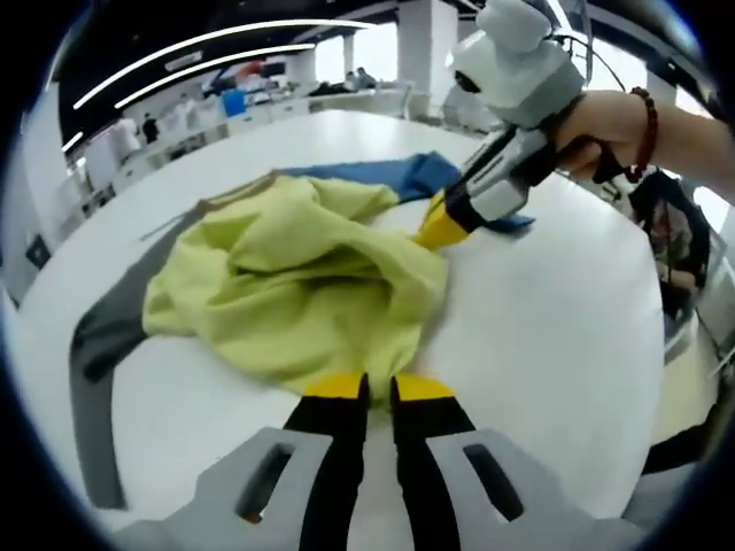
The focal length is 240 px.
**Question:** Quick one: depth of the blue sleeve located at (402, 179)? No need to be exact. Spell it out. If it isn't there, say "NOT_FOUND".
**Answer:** Eleven inches.

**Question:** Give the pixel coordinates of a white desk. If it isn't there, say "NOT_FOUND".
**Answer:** (539, 333)

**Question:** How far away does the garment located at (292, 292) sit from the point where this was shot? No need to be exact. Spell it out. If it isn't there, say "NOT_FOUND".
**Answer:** Five inches.

